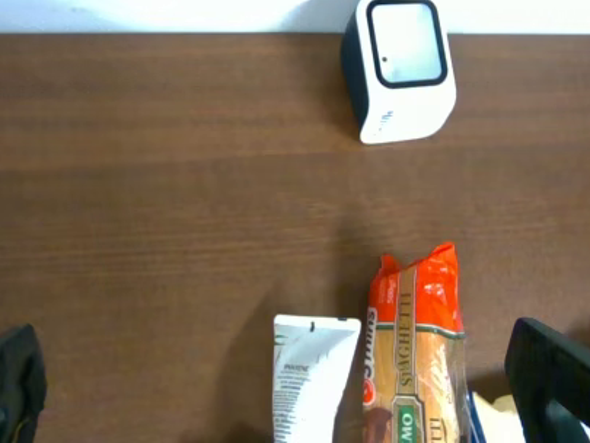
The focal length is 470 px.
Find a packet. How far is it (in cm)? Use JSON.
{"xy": [414, 332], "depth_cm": 35.4}
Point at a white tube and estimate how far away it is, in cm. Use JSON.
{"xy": [313, 340], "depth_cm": 35.4}
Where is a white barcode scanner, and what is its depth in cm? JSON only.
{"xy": [395, 41], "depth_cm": 44.8}
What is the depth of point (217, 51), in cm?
50.5
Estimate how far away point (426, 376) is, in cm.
34.3
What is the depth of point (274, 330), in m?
0.395
